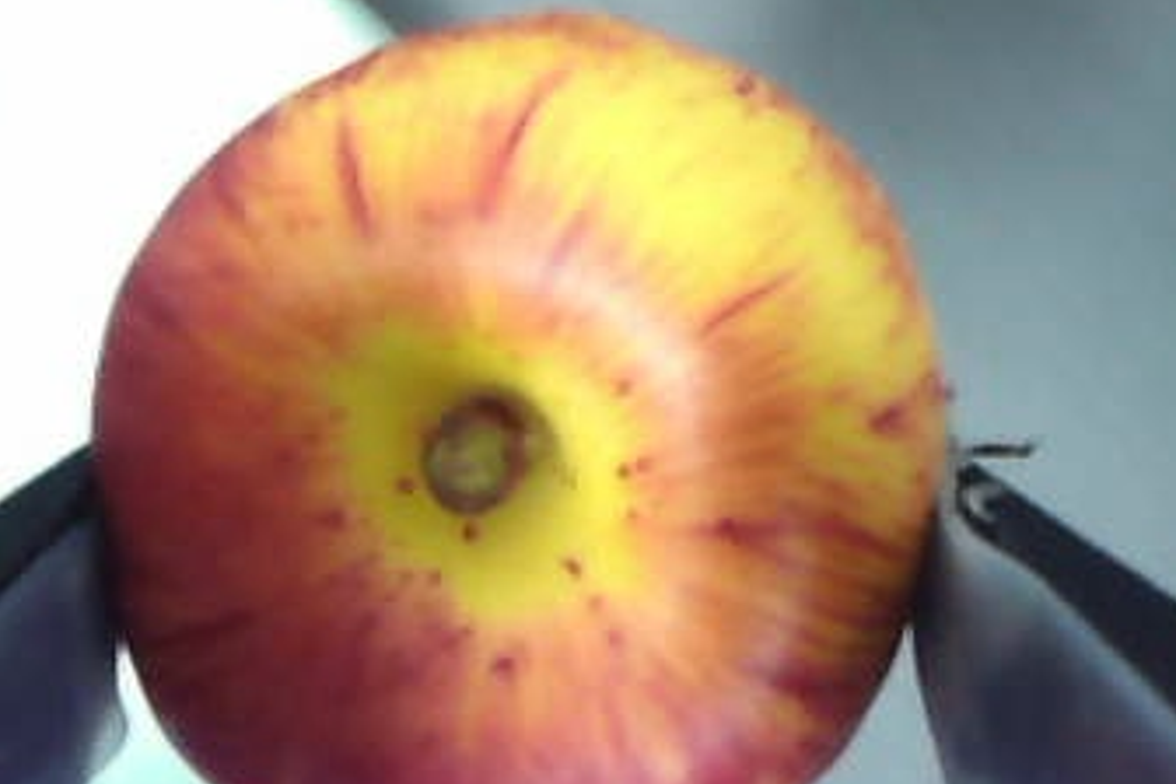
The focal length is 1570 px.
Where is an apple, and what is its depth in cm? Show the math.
Location: (523, 393)
Opposite edges: (106, 519), (947, 393)
Apparent span = sqrt((947 - 106)^2 + (519 - 393)^2) = 850 px
Actual span ≈ 6.5 cm
Depth = focal length * actual span / apparent span = 1570 * 6.5 / 850 = 12.0 cm
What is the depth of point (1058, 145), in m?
0.293
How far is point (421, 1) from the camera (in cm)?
30.6
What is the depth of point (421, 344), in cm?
11.4
